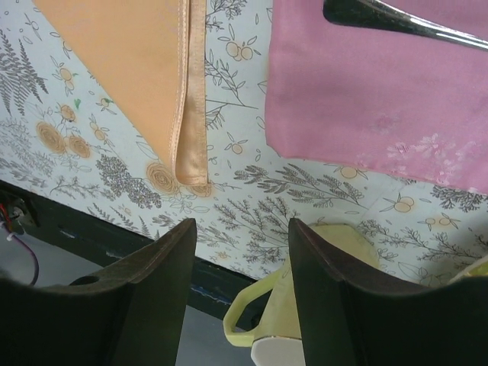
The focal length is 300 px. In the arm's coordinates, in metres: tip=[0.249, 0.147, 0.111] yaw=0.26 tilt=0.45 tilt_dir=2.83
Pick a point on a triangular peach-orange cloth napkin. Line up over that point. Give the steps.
Triangular peach-orange cloth napkin: pixel (141, 47)
Where the gripper would land: (285, 152)
Error right in the picture ≈ -0.120 m
Error up in the picture ≈ 0.056 m
Picture right, in the arm's axes = (cos(yaw), sin(yaw)) = (cos(0.26), sin(0.26)) = (0.966, 0.257)
Picture up, in the arm's axes = (-sin(yaw), cos(yaw)) = (-0.257, 0.966)
Move = error right × picture right + error up × picture up = -0.120 × (0.966, 0.257) + 0.056 × (-0.257, 0.966) = (-0.130, 0.023) m
New position = tip + move = (0.249, 0.147) + (-0.130, 0.023) = (0.119, 0.170) m
Distance to move = √((-0.130)² + 0.023²) = 0.132 m
Already lined up (within 0.02 m)? 0.132 ≥ 0.02, so no
